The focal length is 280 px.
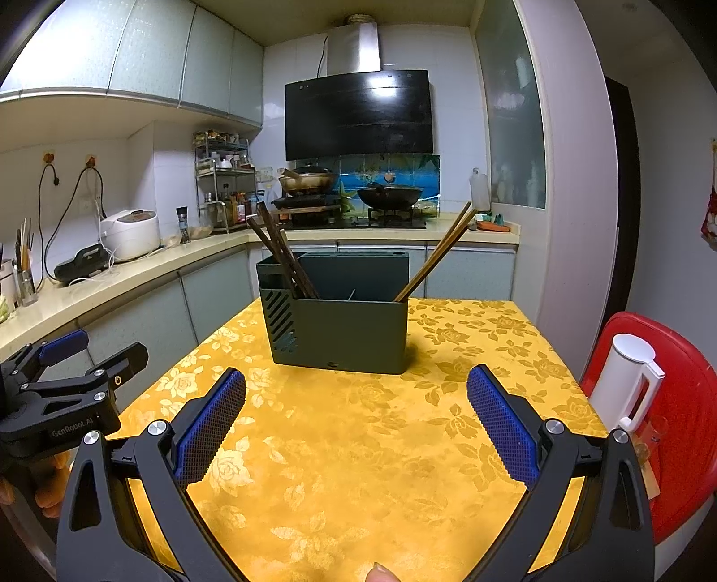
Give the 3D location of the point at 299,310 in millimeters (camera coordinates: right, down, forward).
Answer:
(-79, 23, 378)

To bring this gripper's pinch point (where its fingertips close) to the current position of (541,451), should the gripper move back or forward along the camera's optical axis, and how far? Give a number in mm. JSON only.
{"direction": "back", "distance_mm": 71}

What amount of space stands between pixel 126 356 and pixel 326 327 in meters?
0.276

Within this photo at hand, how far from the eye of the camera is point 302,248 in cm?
117.5

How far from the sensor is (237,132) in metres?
1.439

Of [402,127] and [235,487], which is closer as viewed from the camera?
[235,487]

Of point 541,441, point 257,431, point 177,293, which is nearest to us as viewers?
point 541,441

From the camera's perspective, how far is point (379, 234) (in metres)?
1.085

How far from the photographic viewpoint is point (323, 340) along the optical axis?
1.274 ft

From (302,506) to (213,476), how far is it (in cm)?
10.1

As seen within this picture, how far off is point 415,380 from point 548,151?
0.800 meters

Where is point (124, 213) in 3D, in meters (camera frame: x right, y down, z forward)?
(-0.971, -0.337, 0.815)

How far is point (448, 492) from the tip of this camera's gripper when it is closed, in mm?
185

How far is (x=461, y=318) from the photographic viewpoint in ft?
1.797

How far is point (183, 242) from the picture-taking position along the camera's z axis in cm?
113.5

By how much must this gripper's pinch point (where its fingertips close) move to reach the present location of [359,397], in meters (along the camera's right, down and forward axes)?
(0.004, 0.099, 0.214)

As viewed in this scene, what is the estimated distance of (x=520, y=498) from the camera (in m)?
0.171

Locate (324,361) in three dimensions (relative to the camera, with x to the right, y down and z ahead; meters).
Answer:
(-0.047, 0.101, 0.403)

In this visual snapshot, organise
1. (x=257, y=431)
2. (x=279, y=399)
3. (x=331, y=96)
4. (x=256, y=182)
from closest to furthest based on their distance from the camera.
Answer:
(x=257, y=431) → (x=279, y=399) → (x=331, y=96) → (x=256, y=182)

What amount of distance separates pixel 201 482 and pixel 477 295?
112.4 centimetres

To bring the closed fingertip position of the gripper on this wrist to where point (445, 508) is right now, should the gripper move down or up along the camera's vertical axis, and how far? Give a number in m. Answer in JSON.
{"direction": "down", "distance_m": 0.155}

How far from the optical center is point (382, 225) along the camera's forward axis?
1182mm

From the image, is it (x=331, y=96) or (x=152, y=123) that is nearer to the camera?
(x=152, y=123)

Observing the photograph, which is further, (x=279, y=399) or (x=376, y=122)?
(x=376, y=122)

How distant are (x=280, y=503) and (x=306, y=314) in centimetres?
24.8

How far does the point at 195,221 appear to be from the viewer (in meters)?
1.298

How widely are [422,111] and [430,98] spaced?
198mm
